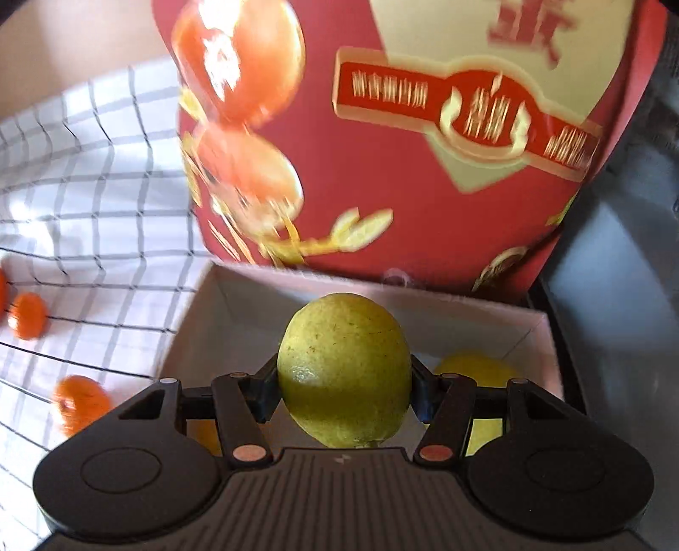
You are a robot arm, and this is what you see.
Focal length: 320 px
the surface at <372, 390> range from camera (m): 0.099
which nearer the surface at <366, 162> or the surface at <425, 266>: surface at <366, 162>
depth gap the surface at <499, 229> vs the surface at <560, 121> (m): 0.045
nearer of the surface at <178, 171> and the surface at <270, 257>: surface at <270, 257>
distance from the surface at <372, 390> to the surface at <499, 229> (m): 0.097
